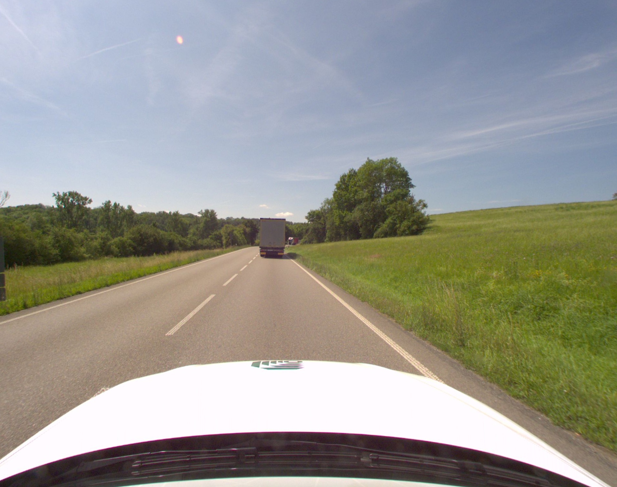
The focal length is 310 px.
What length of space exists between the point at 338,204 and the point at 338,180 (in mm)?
6360

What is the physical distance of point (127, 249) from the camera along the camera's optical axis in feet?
206

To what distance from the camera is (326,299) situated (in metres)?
8.21

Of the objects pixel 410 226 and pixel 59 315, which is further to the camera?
pixel 410 226

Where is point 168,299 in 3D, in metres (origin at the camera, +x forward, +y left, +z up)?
(7.86, 3.68, -1.46)

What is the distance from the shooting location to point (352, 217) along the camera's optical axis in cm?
6990

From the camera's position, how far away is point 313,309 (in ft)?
23.4

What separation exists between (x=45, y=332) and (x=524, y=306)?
9.21 m

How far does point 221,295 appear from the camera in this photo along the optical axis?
868cm

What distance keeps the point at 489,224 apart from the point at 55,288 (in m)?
49.2

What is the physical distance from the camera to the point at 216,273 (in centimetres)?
1454

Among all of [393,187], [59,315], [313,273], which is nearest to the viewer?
[59,315]

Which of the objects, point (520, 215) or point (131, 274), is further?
point (520, 215)

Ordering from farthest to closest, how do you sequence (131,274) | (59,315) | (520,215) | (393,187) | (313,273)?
(393,187), (520,215), (313,273), (131,274), (59,315)

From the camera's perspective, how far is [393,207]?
6047 cm

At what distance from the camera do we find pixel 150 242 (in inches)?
2744

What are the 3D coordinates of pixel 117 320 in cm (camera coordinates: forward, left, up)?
(575, 375, -149)

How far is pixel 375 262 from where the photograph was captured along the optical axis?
1804 centimetres

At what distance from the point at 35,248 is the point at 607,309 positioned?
49.5 m

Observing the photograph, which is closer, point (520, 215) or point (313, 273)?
point (313, 273)

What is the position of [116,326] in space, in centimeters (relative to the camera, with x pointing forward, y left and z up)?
(531, 349, -149)

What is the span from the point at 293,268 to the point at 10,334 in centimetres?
1419

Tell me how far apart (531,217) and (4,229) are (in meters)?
67.2
